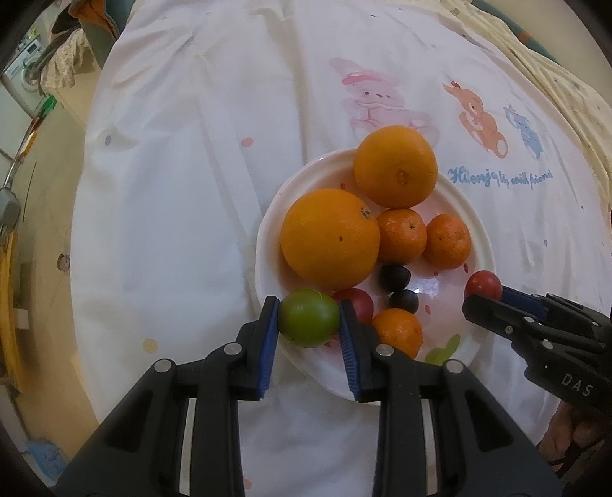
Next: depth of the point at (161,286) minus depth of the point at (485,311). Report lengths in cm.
2.3 centimetres
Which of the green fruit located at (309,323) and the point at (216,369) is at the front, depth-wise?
the point at (216,369)
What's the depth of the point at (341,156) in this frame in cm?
17.7 centimetres
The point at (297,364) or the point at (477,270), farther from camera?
the point at (477,270)
